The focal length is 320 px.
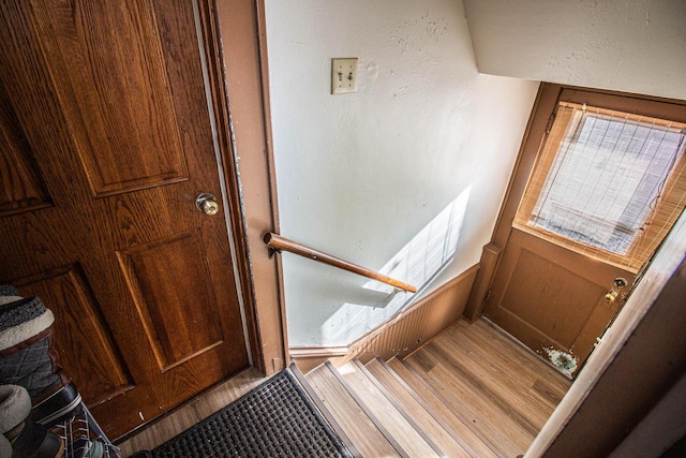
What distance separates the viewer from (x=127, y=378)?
4.44ft

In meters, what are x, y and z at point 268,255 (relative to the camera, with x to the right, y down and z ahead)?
(-0.32, 0.11, 1.38)

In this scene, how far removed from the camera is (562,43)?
1.42m

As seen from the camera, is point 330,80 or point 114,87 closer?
point 114,87

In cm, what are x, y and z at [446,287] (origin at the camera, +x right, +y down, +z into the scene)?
(88, 50, 276)

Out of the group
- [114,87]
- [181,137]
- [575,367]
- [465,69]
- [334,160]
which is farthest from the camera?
[575,367]

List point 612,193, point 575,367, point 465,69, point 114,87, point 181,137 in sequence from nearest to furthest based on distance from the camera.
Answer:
1. point 114,87
2. point 181,137
3. point 465,69
4. point 612,193
5. point 575,367

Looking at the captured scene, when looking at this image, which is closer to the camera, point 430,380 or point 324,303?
point 324,303

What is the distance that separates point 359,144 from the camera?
1.42 m

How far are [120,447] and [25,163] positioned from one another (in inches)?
48.7

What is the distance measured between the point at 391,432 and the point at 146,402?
126cm

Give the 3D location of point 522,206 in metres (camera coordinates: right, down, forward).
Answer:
(1.48, -0.19, 2.67)

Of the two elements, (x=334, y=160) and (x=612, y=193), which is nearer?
(x=334, y=160)

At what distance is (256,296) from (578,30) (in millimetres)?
1750

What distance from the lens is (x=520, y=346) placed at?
9.86 ft

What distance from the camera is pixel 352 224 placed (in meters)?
1.62

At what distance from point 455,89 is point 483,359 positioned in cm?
237

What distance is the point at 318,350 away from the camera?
1909 millimetres

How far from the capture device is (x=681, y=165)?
1.84 metres

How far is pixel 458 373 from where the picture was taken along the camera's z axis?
2.79 metres

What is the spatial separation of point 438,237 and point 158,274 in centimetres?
174

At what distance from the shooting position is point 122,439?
142cm

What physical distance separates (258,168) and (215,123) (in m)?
0.20
